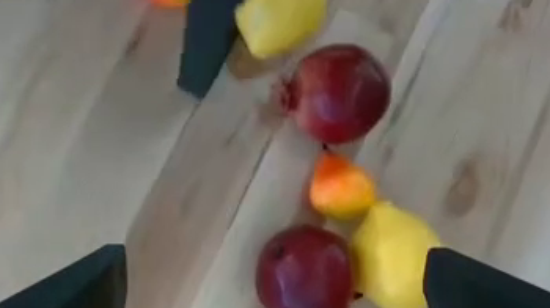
the tiny orange fruit at pixel [339, 186] left-right relation to gripper: right
axial distance tip to the tiny orange fruit at pixel [339, 186]: 13.5 centimetres
